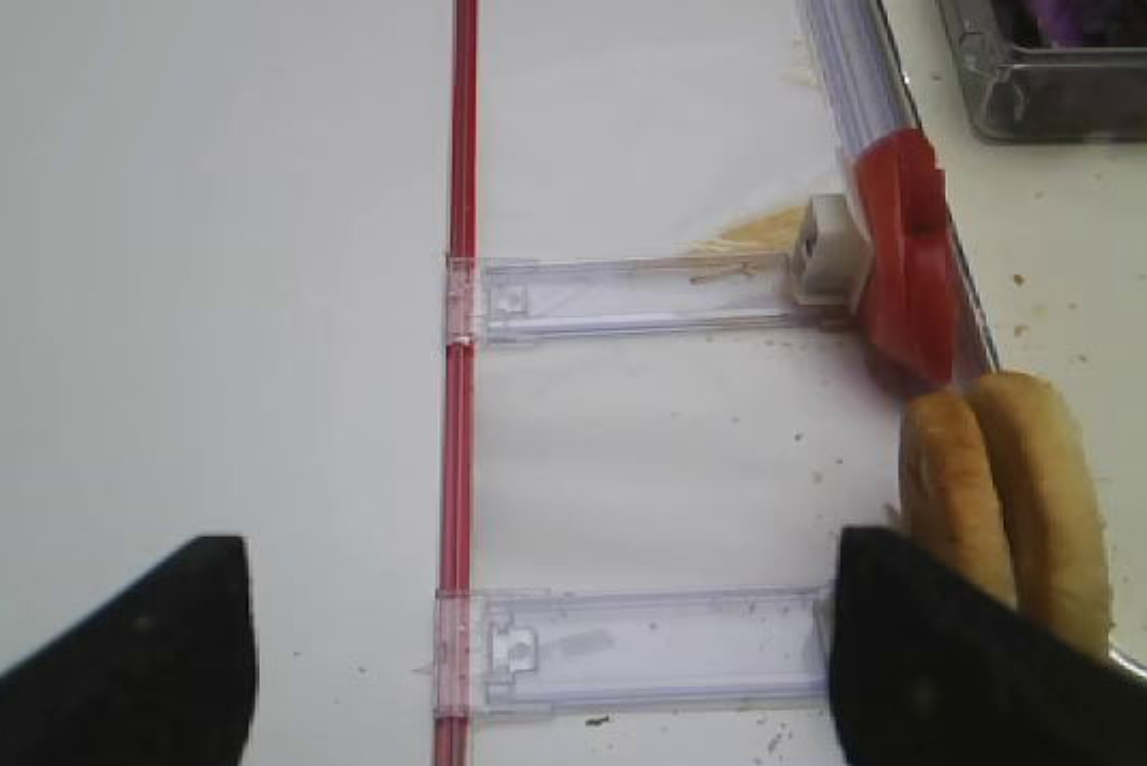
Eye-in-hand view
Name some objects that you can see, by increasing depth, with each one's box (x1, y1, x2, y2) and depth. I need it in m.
hot dog bun: [967, 373, 1113, 657], 0.248 m
hot dog bun: [898, 393, 1016, 607], 0.258 m
clear plastic strip: [435, 588, 828, 717], 0.330 m
red plastic clip: [855, 129, 956, 386], 0.343 m
clear plastic strip: [448, 253, 847, 343], 0.407 m

